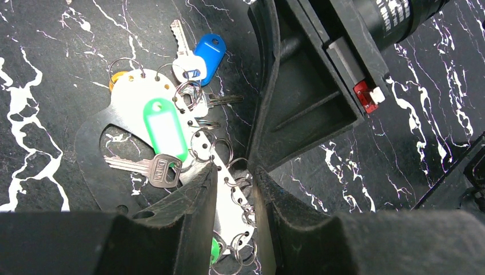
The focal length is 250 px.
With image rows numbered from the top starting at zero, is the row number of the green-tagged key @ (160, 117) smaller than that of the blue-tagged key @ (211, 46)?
No.
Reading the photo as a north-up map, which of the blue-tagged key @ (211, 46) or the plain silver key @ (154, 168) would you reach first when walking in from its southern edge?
The plain silver key.
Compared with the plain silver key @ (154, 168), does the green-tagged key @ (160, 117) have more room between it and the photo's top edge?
No.
